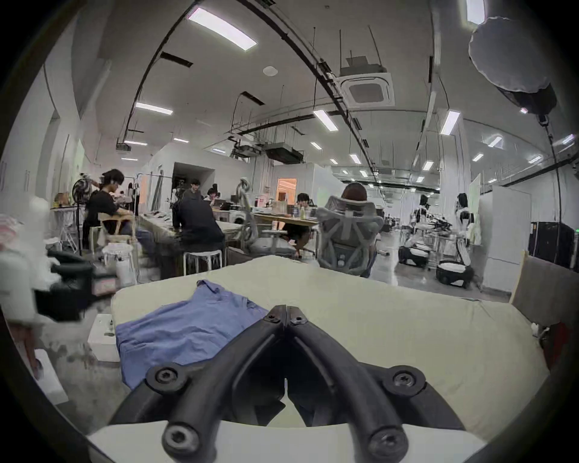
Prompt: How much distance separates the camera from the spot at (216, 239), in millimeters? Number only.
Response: 1390

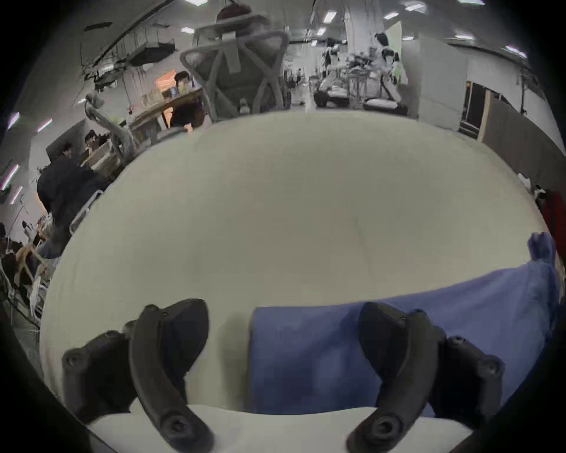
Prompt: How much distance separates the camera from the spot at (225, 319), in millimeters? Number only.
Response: 111

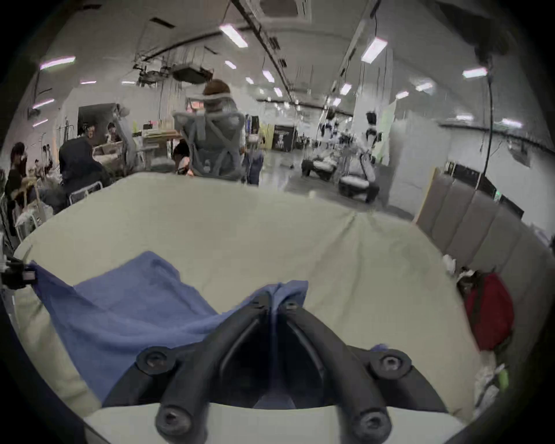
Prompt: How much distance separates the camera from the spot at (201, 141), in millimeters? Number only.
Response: 980

